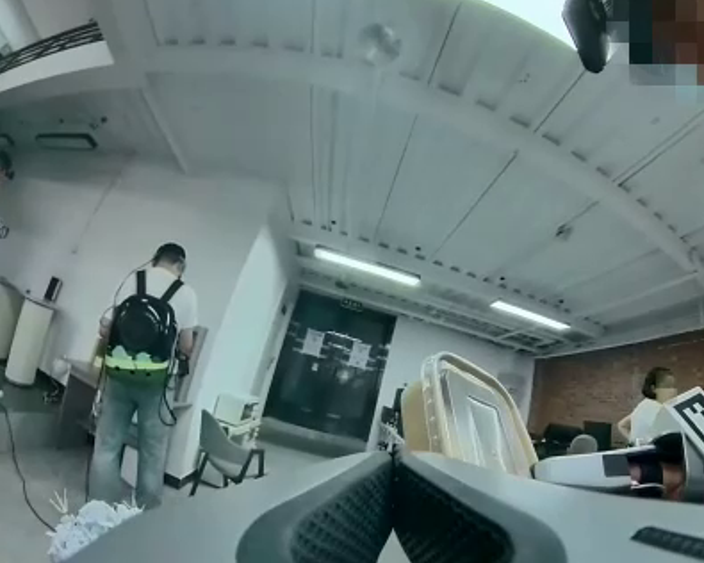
Point column 503, row 232 closer than 100 centimeters to the lens?
A. No
B. Yes
-> A
At what distance from the camera does point column 319, row 218 appear?
A. 669 centimeters
B. 336 centimeters
-> B
Where along the depth axis is point column 400, row 207, counting from the camera?
A. 141 centimeters
B. 276 centimeters
C. 544 centimeters
-> B
